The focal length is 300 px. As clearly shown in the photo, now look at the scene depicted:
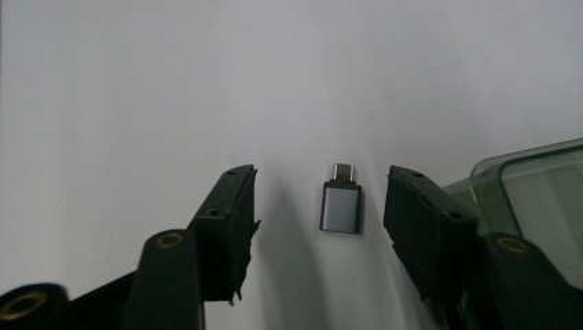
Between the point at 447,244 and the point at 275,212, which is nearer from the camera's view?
the point at 447,244

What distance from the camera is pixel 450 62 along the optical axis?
13.2 centimetres

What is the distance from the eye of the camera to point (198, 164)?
0.408 ft

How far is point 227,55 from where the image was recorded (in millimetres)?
136

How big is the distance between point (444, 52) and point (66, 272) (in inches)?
7.17

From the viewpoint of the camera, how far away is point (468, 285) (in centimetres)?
6.5

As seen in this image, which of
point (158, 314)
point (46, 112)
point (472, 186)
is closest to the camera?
point (158, 314)

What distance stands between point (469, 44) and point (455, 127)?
41 millimetres

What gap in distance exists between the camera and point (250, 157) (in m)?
0.12

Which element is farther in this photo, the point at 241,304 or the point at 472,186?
the point at 241,304

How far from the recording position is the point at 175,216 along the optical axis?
0.12 meters

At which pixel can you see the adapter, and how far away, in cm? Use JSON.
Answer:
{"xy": [340, 204], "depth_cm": 11.2}

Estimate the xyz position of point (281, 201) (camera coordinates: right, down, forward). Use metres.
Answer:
(-0.004, 0.015, 0.120)

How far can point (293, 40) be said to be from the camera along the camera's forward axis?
137mm

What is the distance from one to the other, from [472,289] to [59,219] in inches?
5.70

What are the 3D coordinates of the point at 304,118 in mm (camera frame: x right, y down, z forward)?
(6, -19, 127)

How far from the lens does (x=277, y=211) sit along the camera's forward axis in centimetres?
11.9
